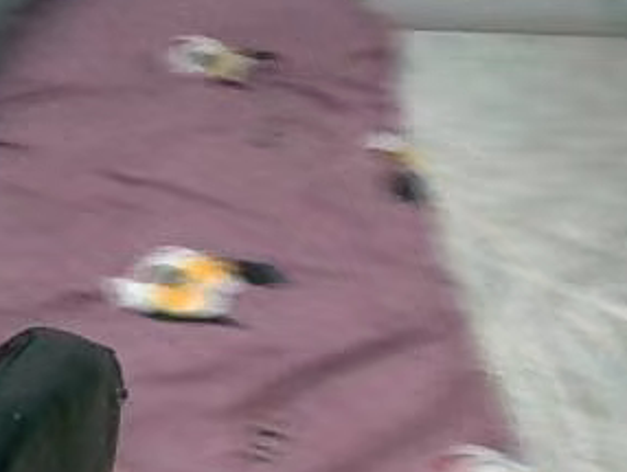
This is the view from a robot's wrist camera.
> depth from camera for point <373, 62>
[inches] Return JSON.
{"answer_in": 44.1}
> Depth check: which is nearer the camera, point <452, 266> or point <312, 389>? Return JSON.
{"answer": "point <312, 389>"}
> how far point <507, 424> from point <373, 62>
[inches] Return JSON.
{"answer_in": 24.6}
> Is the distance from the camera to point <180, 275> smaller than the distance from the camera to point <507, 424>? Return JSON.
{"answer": false}
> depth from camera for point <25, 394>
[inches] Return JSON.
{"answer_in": 3.1}
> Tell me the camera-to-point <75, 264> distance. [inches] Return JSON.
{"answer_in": 29.4}
